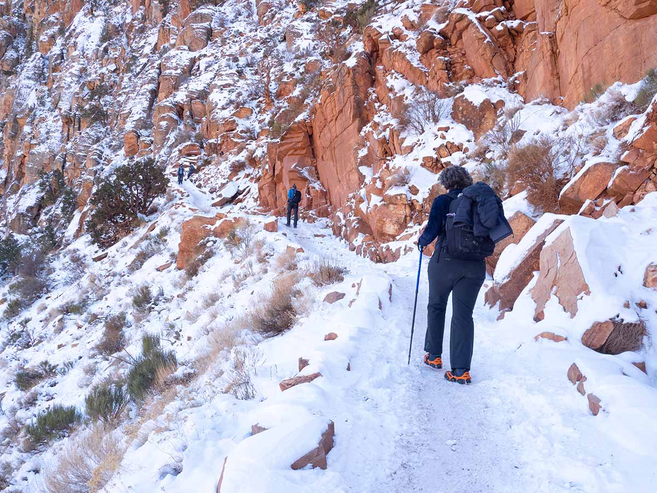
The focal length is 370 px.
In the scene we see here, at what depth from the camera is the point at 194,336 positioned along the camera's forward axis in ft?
24.1

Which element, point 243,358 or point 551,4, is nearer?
point 243,358

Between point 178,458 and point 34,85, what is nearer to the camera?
point 178,458

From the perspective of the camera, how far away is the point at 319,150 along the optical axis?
19.5 meters

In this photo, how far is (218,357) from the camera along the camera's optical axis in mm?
5066

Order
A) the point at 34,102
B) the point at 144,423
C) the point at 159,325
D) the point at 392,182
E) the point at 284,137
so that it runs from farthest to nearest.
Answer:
the point at 34,102 → the point at 284,137 → the point at 392,182 → the point at 159,325 → the point at 144,423

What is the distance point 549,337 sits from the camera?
13.2ft

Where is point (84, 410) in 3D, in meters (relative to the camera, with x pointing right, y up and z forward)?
(-4.34, -2.92, 6.65)

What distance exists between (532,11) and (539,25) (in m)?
1.55

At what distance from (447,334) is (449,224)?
194cm

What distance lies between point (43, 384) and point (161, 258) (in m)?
6.69

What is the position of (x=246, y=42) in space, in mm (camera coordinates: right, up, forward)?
(-7700, 19057, 34906)

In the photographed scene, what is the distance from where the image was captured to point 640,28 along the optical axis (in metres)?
8.04

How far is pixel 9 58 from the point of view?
2419 inches

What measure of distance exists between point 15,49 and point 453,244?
288 ft

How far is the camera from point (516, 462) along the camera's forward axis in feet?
8.14

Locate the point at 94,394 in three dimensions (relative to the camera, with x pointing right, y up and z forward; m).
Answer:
(-4.06, -2.56, 6.49)

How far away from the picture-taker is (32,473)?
539 cm

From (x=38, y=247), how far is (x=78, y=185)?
11.0m

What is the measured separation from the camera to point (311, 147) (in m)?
20.2

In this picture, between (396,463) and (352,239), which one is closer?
(396,463)

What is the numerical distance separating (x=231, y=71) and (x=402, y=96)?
22877mm

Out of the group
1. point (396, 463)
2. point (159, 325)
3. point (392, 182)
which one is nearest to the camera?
point (396, 463)
